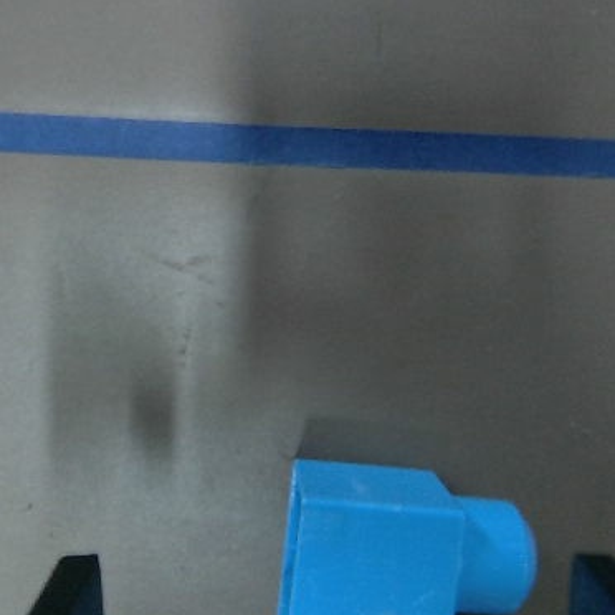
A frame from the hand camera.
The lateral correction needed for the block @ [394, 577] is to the right.
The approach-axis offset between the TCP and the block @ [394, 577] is 12 mm.
